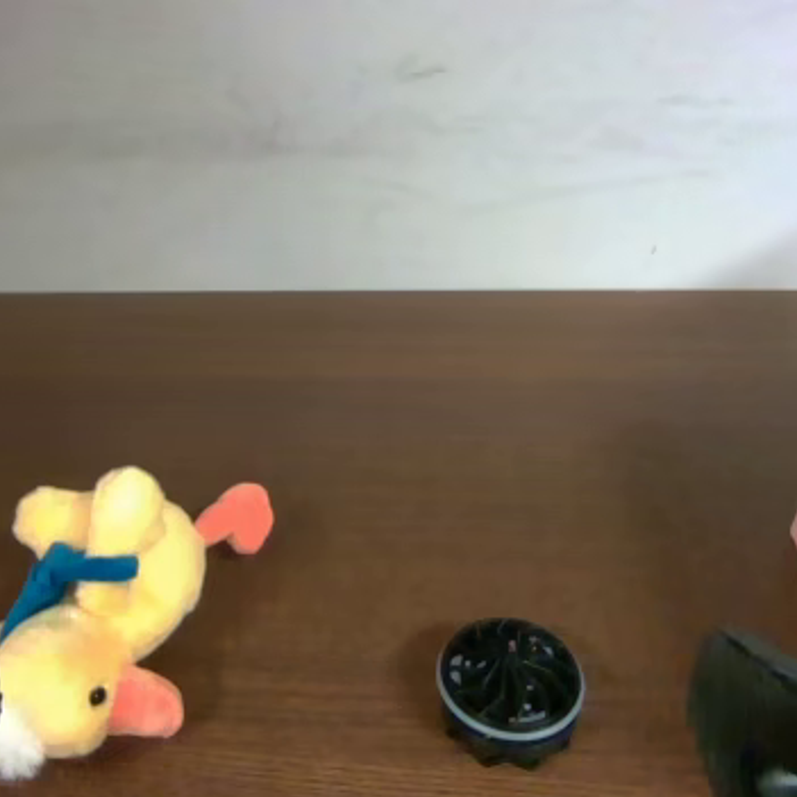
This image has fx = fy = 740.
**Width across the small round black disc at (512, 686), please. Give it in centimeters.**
Close to 5 cm.

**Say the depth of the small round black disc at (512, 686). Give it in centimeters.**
I'd say 26 cm.

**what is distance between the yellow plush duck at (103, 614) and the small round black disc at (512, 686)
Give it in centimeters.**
approx 15 cm

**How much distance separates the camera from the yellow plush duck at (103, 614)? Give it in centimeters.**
The depth is 27 cm.

